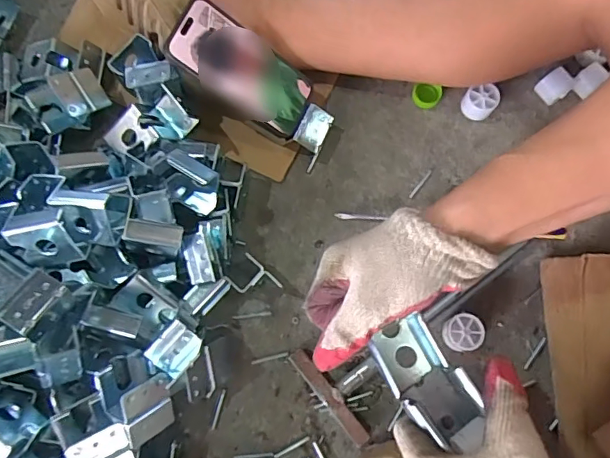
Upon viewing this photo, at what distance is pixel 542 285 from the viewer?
0.513 metres

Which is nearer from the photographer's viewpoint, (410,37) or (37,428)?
(37,428)

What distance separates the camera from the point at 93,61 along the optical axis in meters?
0.539

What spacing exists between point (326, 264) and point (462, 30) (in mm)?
274

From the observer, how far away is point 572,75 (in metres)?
0.542

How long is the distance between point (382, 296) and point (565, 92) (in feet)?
1.231

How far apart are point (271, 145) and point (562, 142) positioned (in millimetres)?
316

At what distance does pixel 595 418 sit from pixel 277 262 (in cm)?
34.3

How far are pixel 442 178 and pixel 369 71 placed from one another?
13.7cm

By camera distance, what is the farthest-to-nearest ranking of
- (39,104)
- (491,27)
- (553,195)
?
(39,104)
(491,27)
(553,195)

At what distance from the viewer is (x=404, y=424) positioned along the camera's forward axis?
0.361m

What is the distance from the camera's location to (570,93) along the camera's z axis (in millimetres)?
553

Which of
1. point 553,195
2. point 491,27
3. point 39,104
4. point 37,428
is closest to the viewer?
point 553,195

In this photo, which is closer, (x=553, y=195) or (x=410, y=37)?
(x=553, y=195)

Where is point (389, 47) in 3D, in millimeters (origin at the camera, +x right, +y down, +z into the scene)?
(84, -180, 503)

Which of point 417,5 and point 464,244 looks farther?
point 417,5

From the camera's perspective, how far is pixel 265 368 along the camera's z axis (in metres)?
0.504

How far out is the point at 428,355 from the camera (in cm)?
37.9

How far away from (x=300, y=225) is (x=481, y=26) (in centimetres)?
25.8

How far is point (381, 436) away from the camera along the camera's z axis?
48.7 cm

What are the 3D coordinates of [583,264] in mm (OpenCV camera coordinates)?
(281, 36, 510)

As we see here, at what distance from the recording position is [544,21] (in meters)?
0.459

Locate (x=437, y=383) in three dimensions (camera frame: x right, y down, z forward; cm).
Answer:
(9.8, 11.5, 37.6)
